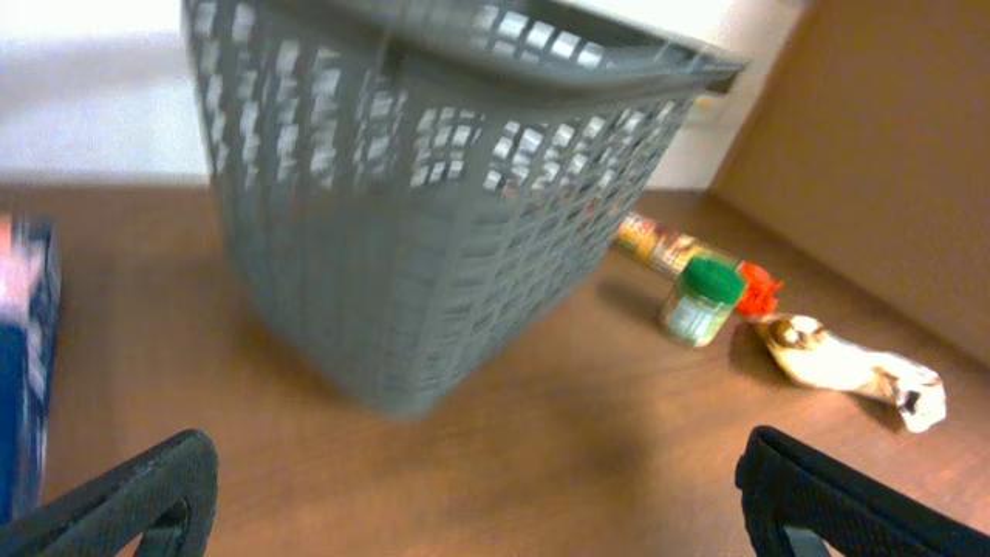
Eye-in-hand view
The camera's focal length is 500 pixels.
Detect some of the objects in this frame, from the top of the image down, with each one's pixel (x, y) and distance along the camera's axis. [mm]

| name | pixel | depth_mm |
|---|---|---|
| gray plastic basket | [402, 187] | 235 |
| yellow tube | [667, 251] | 692 |
| green-lidded jar | [706, 293] | 529 |
| red object | [758, 299] | 648 |
| brown and white packet | [809, 353] | 557 |

